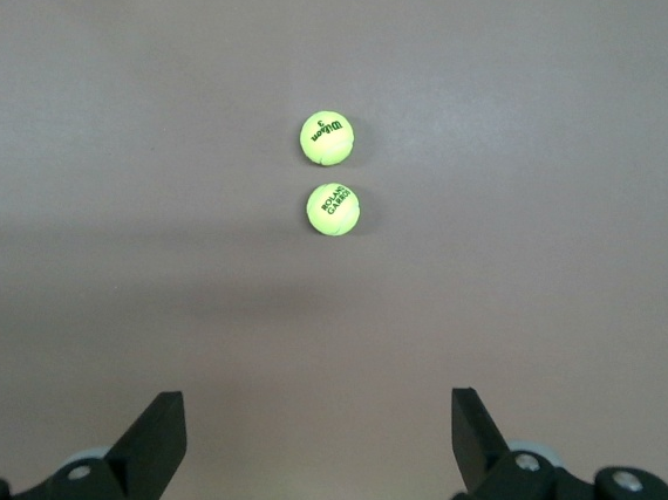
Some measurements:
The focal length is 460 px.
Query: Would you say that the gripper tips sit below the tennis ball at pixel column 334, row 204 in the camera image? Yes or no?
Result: Yes.
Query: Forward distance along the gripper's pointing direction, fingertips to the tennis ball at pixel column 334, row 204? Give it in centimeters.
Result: 41.5 centimeters.
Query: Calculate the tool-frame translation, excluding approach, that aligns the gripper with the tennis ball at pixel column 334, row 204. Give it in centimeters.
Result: Left: 0.3 centimeters, up: 4.7 centimeters.
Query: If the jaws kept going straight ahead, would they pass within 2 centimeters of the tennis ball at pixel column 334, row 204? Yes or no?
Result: No.
